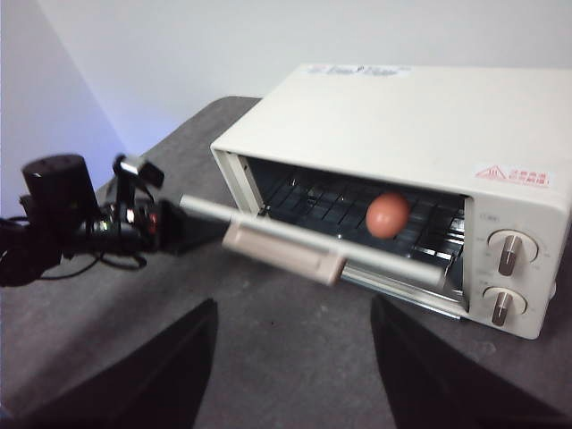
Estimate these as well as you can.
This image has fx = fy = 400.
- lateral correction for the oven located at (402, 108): Right
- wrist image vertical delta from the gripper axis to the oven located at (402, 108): Up: 0.8in
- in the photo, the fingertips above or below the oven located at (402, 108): Below
